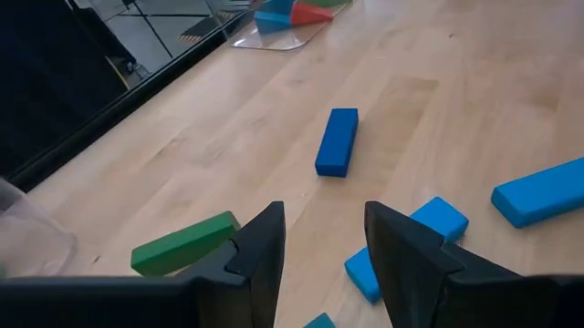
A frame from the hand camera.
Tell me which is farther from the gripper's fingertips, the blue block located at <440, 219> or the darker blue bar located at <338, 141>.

the darker blue bar

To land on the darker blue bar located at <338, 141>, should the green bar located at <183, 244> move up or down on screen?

up

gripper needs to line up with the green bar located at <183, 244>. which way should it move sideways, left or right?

left

